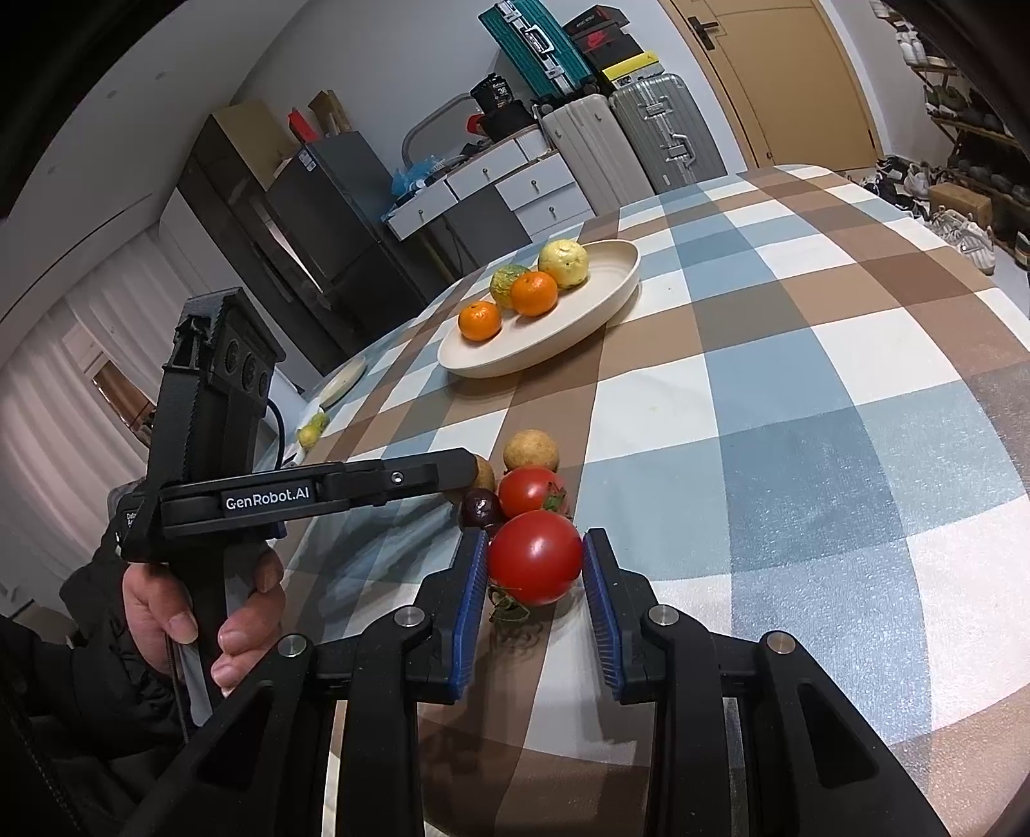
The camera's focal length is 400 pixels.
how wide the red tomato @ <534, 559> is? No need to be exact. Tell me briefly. About 3 cm across.
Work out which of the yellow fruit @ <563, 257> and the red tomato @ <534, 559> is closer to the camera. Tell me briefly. It's the red tomato.
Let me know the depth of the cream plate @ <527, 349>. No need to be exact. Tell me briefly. Somewhere near 27 cm.
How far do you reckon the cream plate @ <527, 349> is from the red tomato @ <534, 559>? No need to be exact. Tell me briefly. The distance is about 18 cm.
